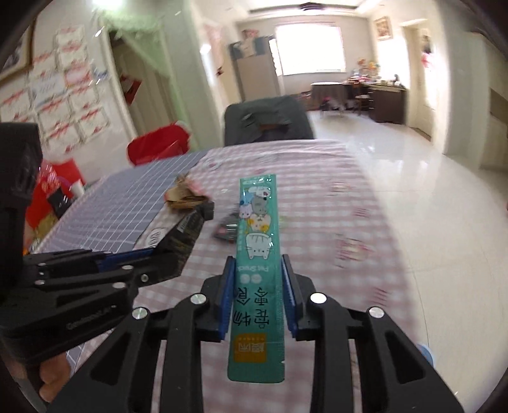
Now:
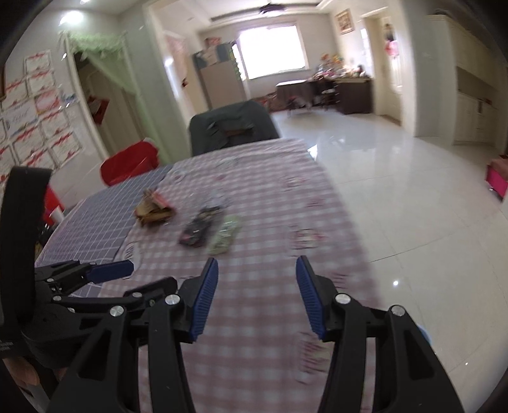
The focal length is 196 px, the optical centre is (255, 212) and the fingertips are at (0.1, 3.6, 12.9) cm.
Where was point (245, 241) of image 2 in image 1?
[287, 244]
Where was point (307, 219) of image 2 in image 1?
[353, 229]
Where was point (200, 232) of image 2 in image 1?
[238, 228]
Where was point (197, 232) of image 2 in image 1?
[234, 226]
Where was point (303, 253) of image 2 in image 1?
[348, 265]
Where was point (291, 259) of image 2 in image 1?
[337, 270]
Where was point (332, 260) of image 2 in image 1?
[376, 276]
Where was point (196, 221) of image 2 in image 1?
[234, 215]
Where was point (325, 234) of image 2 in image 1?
[370, 247]
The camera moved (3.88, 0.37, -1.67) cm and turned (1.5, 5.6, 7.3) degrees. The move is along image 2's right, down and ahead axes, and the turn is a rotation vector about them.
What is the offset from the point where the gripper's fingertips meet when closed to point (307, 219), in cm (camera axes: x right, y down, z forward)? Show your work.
Same point in image 1: (353, 229)
Lens distortion: too large to triangulate
Depth by eye ≈ 28.4 cm
Right of the camera ≈ 7.7 cm
Down from the camera ≈ 1.0 cm
From the fingertips = (right, down, depth) - fingertips = (7.7, 1.0, 28.4) - (0.1, 3.6, 12.9) = (7.6, -2.6, 15.5) cm
Is that point where the fingertips would close? no
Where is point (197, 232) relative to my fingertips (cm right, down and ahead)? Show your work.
Same point in image 1: (234, 226)
Lens distortion: too large to triangulate
Depth by eye ≈ 30.4 cm
Right of the camera ≈ -9.4 cm
Down from the camera ≈ 3.1 cm
From the fingertips = (right, down, depth) - fingertips = (-9.4, 3.1, 30.4) - (0.1, 3.6, 12.9) = (-9.5, -0.5, 17.5) cm
Is that point where the fingertips would close? no
